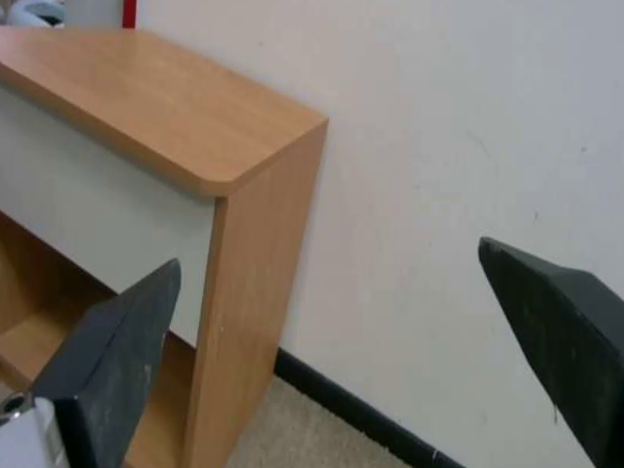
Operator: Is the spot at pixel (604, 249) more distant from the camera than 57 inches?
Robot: No.
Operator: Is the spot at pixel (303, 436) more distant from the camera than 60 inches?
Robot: No.
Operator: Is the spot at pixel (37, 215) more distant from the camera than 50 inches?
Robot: No.
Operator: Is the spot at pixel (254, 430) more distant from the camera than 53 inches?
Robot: No.
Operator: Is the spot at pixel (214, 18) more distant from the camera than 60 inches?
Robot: No.
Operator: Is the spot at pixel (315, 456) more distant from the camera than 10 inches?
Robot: Yes.
